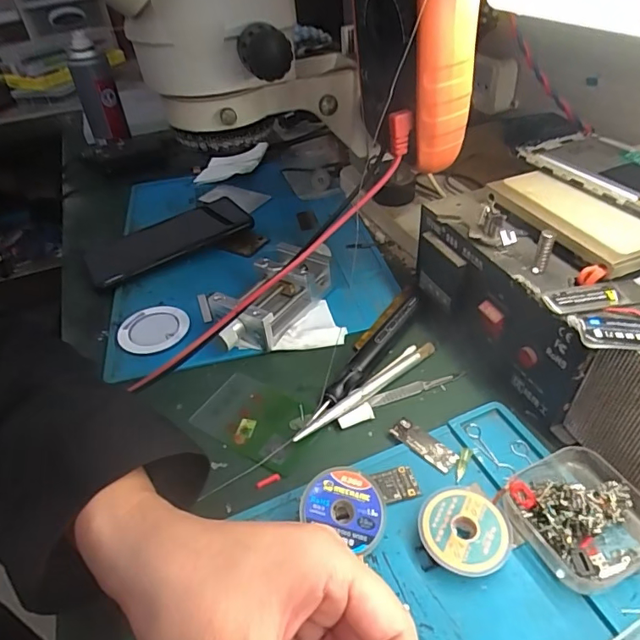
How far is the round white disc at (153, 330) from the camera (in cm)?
40.2
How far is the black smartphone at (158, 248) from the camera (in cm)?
50.1
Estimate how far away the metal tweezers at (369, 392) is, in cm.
33.5
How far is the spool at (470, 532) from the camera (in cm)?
25.1
